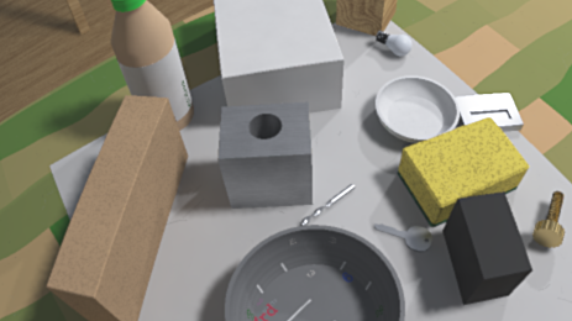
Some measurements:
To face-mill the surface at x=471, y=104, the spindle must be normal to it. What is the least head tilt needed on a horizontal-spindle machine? around 89 deg
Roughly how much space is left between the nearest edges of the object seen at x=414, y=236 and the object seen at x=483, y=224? around 0.4 in
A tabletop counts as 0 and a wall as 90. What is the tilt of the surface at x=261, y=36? around 0 deg
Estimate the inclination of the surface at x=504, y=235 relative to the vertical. around 90 deg
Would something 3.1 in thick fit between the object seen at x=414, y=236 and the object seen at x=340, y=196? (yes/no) no
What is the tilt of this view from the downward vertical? around 36 deg
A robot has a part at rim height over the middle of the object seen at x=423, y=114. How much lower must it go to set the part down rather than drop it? around 0.7 in
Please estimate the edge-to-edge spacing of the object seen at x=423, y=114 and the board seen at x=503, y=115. around 0.3 in
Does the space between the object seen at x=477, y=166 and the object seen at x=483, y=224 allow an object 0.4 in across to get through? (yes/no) no
